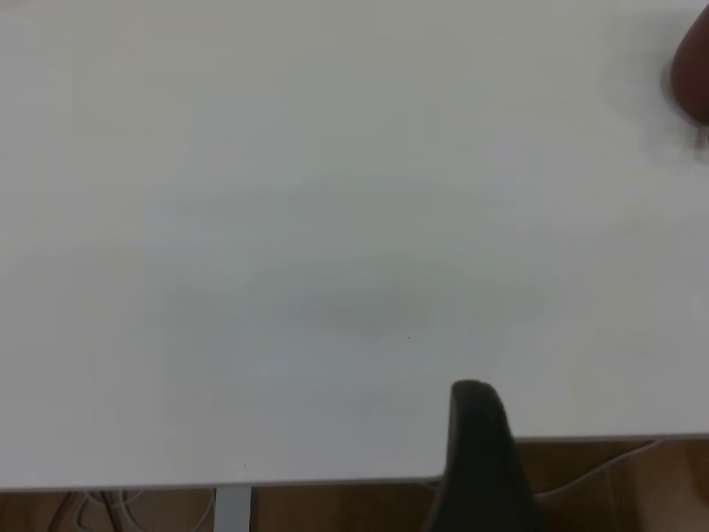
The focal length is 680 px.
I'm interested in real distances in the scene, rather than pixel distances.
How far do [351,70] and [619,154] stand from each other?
0.766 feet

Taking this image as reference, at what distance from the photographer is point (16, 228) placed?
52.9 cm

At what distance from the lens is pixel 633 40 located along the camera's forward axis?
59.8cm

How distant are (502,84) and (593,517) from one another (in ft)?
3.095

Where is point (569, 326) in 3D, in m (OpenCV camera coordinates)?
(0.151, 0.038, 0.494)

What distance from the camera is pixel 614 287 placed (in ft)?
1.659

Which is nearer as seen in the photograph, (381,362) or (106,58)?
(381,362)

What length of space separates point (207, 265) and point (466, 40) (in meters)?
0.301

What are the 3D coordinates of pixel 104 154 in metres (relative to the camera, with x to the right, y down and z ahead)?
(-0.209, -0.097, 0.554)

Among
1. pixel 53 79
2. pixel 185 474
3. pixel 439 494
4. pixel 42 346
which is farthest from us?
pixel 53 79

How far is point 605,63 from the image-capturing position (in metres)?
0.588

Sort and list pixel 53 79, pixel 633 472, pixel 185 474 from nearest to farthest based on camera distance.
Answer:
pixel 185 474, pixel 53 79, pixel 633 472

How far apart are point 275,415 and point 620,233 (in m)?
0.293

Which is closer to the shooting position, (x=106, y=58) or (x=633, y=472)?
(x=106, y=58)

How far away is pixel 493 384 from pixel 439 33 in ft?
1.039

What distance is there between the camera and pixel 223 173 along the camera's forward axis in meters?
0.547

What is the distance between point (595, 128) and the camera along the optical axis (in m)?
0.562

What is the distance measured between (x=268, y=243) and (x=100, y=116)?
18.7 cm

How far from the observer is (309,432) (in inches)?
18.32

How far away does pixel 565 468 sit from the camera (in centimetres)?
127.5

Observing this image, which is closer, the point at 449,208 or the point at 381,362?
the point at 381,362

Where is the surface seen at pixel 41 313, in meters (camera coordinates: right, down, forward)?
(-0.234, 0.029, 0.501)

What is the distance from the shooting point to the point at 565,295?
1.652ft
